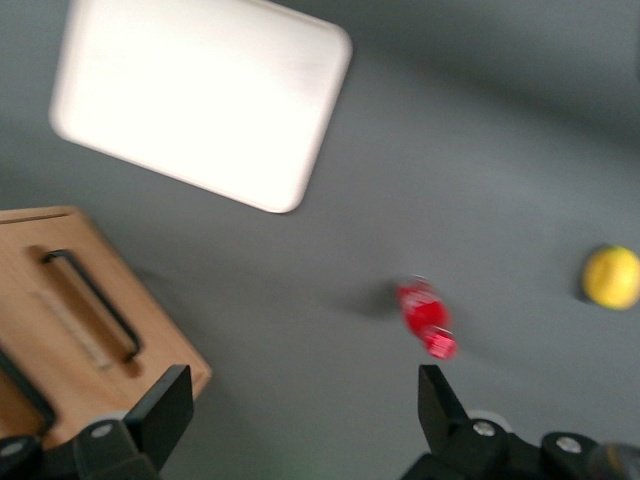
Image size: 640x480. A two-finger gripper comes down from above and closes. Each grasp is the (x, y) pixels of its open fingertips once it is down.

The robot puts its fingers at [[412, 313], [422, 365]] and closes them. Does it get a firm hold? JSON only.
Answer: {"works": false, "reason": "slips"}

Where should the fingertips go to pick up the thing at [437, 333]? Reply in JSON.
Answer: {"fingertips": [[401, 335], [465, 323]]}

